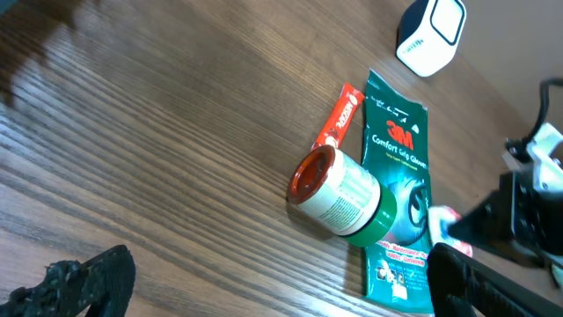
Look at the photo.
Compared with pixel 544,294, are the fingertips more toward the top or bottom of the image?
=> The fingertips are closer to the top edge than pixel 544,294.
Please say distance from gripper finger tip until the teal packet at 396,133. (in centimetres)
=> Something like 34 centimetres.
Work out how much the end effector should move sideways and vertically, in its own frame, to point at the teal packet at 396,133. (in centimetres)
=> The in-plane displacement from the gripper axis to the teal packet at 396,133 amounts to 16 centimetres right and 7 centimetres down.
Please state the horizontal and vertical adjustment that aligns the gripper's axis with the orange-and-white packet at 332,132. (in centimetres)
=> It's 6 centimetres right and 5 centimetres down in the gripper's frame.
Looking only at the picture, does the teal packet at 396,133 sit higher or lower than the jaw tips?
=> In the picture, the teal packet at 396,133 appears higher than the jaw tips.
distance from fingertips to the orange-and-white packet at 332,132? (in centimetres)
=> Distance is 25 centimetres.
